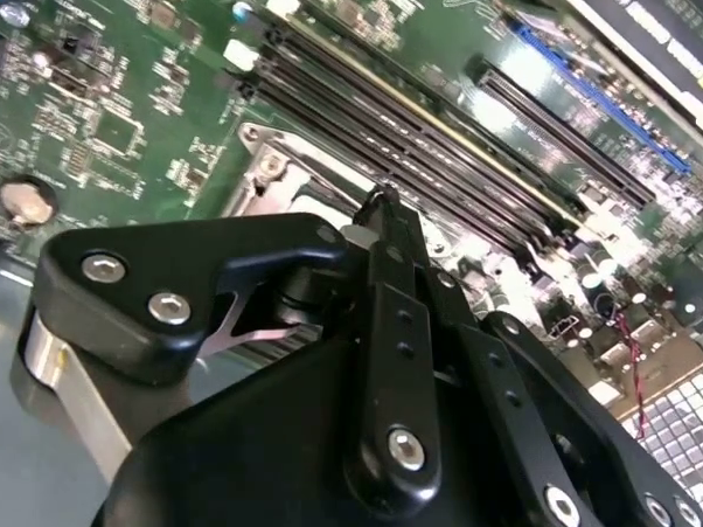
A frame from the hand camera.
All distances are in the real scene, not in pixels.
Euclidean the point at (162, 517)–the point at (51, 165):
188mm.
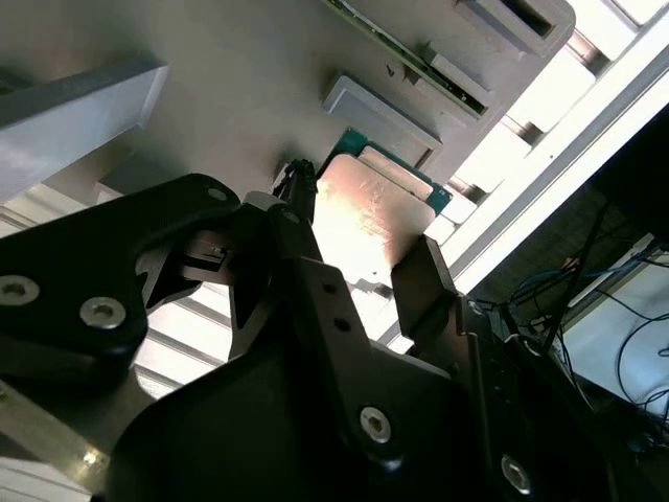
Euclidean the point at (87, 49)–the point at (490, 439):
217mm.
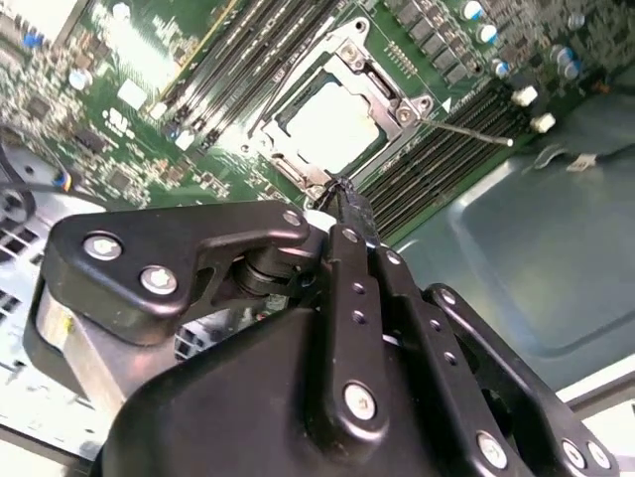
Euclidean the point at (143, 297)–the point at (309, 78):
180mm.
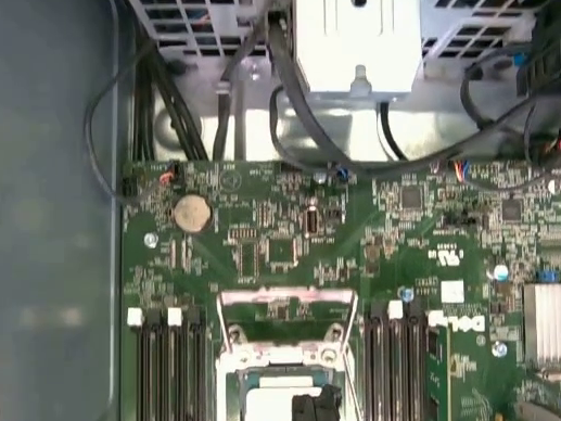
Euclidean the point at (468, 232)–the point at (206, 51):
181mm.
